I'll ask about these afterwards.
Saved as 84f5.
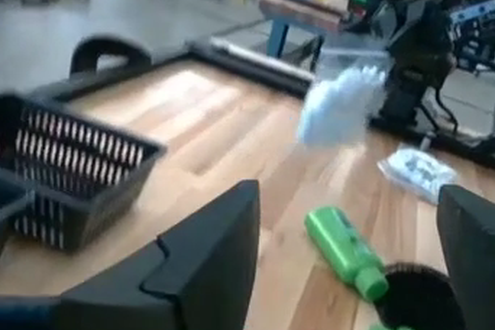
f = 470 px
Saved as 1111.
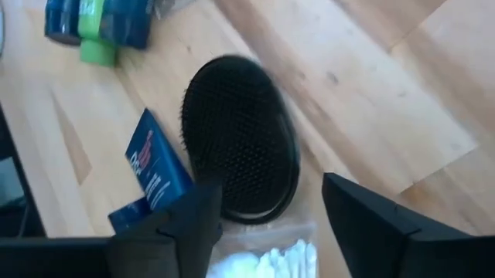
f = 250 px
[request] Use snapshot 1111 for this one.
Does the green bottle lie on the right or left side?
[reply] Left.
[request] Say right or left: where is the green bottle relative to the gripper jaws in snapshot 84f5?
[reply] Right.
